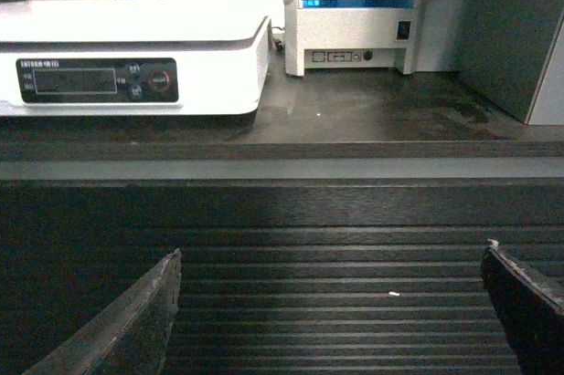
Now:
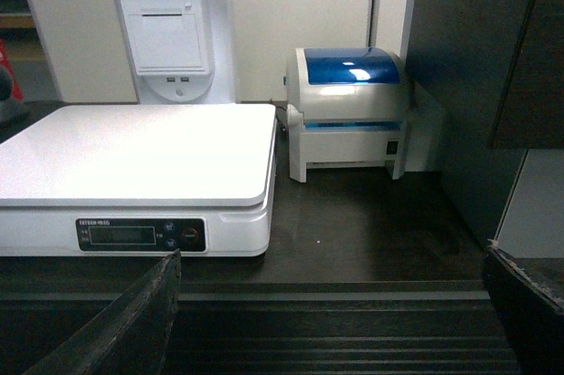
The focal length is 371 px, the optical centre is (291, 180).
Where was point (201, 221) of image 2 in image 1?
[173, 61]
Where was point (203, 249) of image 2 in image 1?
[176, 99]
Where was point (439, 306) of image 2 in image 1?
[465, 181]
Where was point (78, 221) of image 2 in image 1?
[19, 62]
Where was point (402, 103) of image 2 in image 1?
out of view
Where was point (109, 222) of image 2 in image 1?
[58, 63]
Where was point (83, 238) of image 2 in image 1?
[26, 85]
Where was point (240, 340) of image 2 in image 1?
[225, 229]
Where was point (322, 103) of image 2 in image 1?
out of view
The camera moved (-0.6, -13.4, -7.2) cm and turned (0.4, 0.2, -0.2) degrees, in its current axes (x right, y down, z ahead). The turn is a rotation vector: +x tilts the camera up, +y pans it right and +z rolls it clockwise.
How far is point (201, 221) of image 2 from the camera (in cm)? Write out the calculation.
Same point in image 1: (173, 61)
Lens distortion: small
Corrected for the turn = (173, 61) rotated by (-0.4, -0.2, 0.2) degrees = (172, 63)
Shift in y = 63 − 221 = -158 px
Pixels from centre = 63 − 180 = -117 px
Depth = (focal length × move down − pixels from centre × move ahead) ÷ shift = (371 × (-13.4) − (-117) × (-7.2)) ÷ (-158) = (-4971.4 − 842.4) ÷ (-158) = -5813.8 ÷ (-158) = 36.8 cm
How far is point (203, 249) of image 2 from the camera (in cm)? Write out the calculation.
Same point in image 1: (176, 99)
Lens distortion: small
Corrected for the turn = (176, 99) rotated by (-0.4, -0.2, 0.2) degrees = (175, 101)
Shift in y = 101 − 249 = -148 px
Pixels from centre = 101 − 180 = -79 px
Depth = (focal length × move down − pixels from centre × move ahead) ÷ shift = (371 × (-13.4) − (-79) × (-7.2)) ÷ (-148) = (-4971.4 − 568.8) ÷ (-148) = -5540.2 ÷ (-148) = 37.4 cm
